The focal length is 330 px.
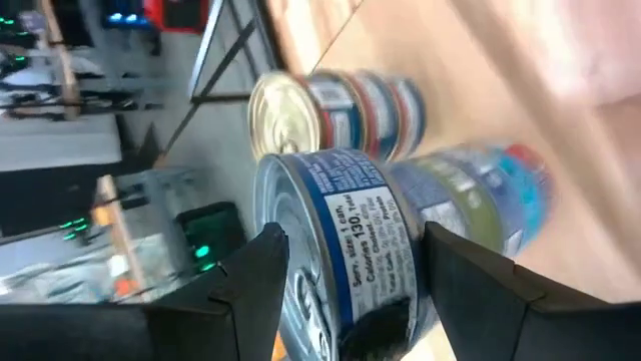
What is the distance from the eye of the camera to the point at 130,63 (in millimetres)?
3412

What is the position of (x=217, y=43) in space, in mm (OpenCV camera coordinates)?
(-846, -1118, 2578)

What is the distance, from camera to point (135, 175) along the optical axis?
305.5cm

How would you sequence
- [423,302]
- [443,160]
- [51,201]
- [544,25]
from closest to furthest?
[423,302], [443,160], [544,25], [51,201]

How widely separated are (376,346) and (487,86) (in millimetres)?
213

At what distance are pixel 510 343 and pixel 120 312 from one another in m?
0.067

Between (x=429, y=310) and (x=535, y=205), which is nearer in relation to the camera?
(x=429, y=310)

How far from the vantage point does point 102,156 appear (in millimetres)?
3622

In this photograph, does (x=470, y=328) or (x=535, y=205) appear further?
(x=535, y=205)

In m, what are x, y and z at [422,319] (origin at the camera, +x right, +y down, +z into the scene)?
(0.031, 0.043, 0.102)

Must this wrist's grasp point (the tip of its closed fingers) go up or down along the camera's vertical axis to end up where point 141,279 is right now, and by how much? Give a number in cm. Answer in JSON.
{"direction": "down", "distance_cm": 77.3}

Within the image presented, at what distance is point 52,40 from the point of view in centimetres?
284.8

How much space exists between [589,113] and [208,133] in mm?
3173

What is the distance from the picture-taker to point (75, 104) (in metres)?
3.278

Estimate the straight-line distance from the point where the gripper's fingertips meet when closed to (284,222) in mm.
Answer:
26

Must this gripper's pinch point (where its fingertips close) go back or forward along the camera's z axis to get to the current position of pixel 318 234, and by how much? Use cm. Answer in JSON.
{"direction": "back", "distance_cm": 1.8}

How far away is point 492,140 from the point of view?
0.797 ft

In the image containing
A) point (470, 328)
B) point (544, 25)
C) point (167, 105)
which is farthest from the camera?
point (167, 105)

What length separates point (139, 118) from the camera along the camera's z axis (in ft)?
13.689

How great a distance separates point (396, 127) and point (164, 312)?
0.751 feet

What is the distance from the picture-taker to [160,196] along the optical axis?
3.038 meters

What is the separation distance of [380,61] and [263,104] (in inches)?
5.00

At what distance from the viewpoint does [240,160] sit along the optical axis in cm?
274.7

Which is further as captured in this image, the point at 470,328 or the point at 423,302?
the point at 423,302

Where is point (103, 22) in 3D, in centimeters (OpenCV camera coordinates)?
(-201.0, -147.0, 292.8)

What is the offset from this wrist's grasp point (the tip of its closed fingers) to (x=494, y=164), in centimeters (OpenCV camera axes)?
(9.0, -3.0, 7.9)

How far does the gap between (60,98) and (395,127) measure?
4.016 m
